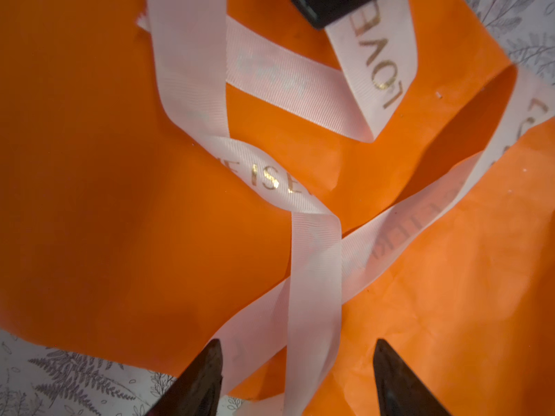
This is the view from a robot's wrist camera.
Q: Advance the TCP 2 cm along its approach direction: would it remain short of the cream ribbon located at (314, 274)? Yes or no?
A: Yes.
